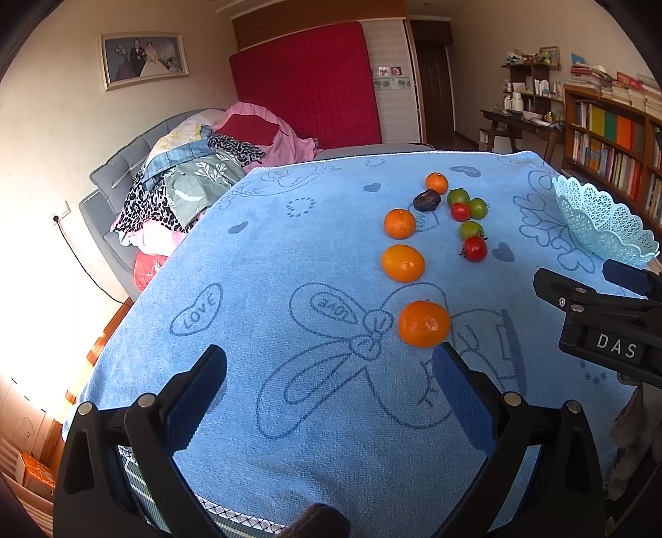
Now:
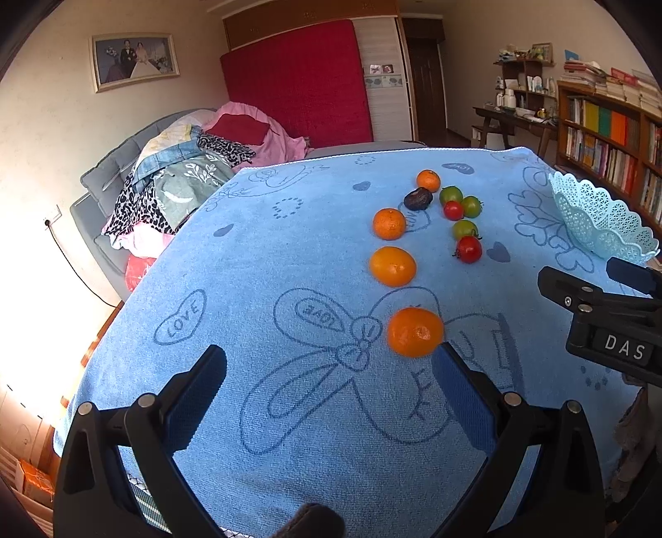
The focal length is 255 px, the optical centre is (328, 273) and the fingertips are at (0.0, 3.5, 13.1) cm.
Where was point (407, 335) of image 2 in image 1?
[417, 326]
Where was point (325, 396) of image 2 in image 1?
[339, 383]
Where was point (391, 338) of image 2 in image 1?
[402, 329]
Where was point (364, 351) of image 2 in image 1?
[376, 341]
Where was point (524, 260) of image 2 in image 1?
[526, 260]
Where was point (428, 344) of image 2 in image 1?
[437, 334]
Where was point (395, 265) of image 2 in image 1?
[405, 261]
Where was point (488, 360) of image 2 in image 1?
[492, 351]
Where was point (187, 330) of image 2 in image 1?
[204, 322]
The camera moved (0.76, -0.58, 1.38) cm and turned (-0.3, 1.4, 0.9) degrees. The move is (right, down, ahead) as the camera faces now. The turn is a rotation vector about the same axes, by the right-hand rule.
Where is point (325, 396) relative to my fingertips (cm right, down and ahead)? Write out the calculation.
In image 1: (339, 383)
Lens distortion: too large to triangulate
Estimated depth ≈ 16.9 cm
Right of the camera ≈ -0.2 cm
Down from the camera ≈ 8.9 cm
Offset = (right, down, depth) − fingertips = (-0.2, 8.9, 16.9) − (0.0, 3.5, 13.1) = (-0.2, 5.4, 3.8) cm
Would the fingertips close on that exact spot? no
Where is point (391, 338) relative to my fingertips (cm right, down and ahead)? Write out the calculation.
In image 1: (402, 329)
Lens distortion: small
Corrected for the turn = (402, 329) rotated by (0.3, -1.4, -0.9) degrees = (396, 326)
Shift in y = 326 − 338 = -12 px
Pixels from centre = 326 − 273 = 53 px
Depth = (focal length × move down − pixels from centre × move ahead) ÷ shift = (255 × (-0.58) − 53 × 1.38) ÷ (-12) = (-147.9 − 73.14) ÷ (-12) = -221.04 ÷ (-12) = 18.4 cm
Right of the camera ≈ 4.8 cm
Down from the camera ≈ 4.9 cm
Offset = (right, down, depth) − fingertips = (4.8, 4.9, 18.4) − (0.0, 3.5, 13.1) = (4.8, 1.4, 5.3) cm
Would the fingertips close on that exact spot? no
